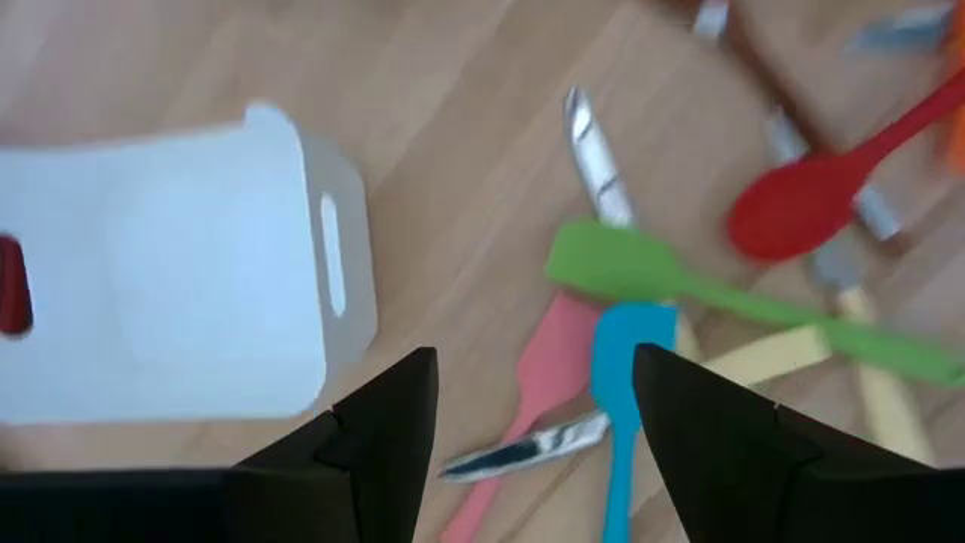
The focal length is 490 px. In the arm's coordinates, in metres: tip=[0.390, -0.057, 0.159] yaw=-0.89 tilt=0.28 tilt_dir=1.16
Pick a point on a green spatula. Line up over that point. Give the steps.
Green spatula: at (709, 294)
Spot straight below the gripper: (544, 281)
Error right in the picture ≈ 0.082 m
Error up in the picture ≈ -0.003 m
Picture right, in the arm's axes = (cos(yaw), sin(yaw)) = (cos(-0.89), sin(-0.89)) = (0.629, -0.777)
Picture up, in the arm's axes = (-sin(yaw), cos(yaw)) = (0.777, 0.629)
Move = error right × picture right + error up × picture up = 0.082 × (0.629, -0.777) + (-0.003) × (0.777, 0.629) = (0.049, -0.066) m
Target = tip + move = (0.390, -0.057) + (0.049, -0.066) = (0.439, -0.123) m
Length of the move = √(0.049² + (-0.066)²) = 0.082 m
Lined up to begin with (within 0.02 m)? 0.082 ≥ 0.02, so no
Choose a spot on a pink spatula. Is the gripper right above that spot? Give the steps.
Pink spatula: at (540, 370)
Spot straight below the gripper: (544, 281)
Error right in the picture ≈ -0.001 m
Error up in the picture ≈ -0.049 m
Picture right, in the arm's axes = (cos(yaw), sin(yaw)) = (cos(-0.89), sin(-0.89)) = (0.629, -0.777)
Picture up, in the arm's axes = (-sin(yaw), cos(yaw)) = (0.777, 0.629)
Move = error right × picture right + error up × picture up = -0.001 × (0.629, -0.777) + (-0.049) × (0.777, 0.629) = (-0.039, -0.030) m
Target = tip + move = (0.390, -0.057) + (-0.039, -0.030) = (0.351, -0.087) m
Length of the move = √((-0.039)² + (-0.030)²) = 0.049 m
Lined up (within 0.02 m)? 0.049 ≥ 0.02, so no
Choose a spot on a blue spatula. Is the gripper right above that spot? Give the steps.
Blue spatula: at (618, 392)
Spot straight below the gripper: (544, 281)
Error right in the picture ≈ 0.038 m
Error up in the picture ≈ -0.051 m
Picture right, in the arm's axes = (cos(yaw), sin(yaw)) = (cos(-0.89), sin(-0.89)) = (0.629, -0.777)
Picture up, in the arm's axes = (-sin(yaw), cos(yaw)) = (0.777, 0.629)
Move = error right × picture right + error up × picture up = 0.038 × (0.629, -0.777) + (-0.051) × (0.777, 0.629) = (-0.016, -0.062) m
Target = tip + move = (0.390, -0.057) + (-0.016, -0.062) = (0.374, -0.119) m
Length of the move = √((-0.016)² + (-0.062)²) = 0.064 m
Lined up (within 0.02 m)? 0.064 ≥ 0.02, so no
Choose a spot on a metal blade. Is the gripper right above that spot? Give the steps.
Metal blade: at (520, 445)
Spot straight below the gripper: (544, 281)
Error right in the picture ≈ -0.012 m
Error up in the picture ≈ -0.092 m
Picture right, in the arm's axes = (cos(yaw), sin(yaw)) = (cos(-0.89), sin(-0.89)) = (0.629, -0.777)
Picture up, in the arm's axes = (-sin(yaw), cos(yaw)) = (0.777, 0.629)
Move = error right × picture right + error up × picture up = -0.012 × (0.629, -0.777) + (-0.092) × (0.777, 0.629) = (-0.079, -0.049) m
Target = tip + move = (0.390, -0.057) + (-0.079, -0.049) = (0.311, -0.106) m
Length of the move = √((-0.079)² + (-0.049)²) = 0.093 m
Lined up (within 0.02 m)? 0.093 ≥ 0.02, so no
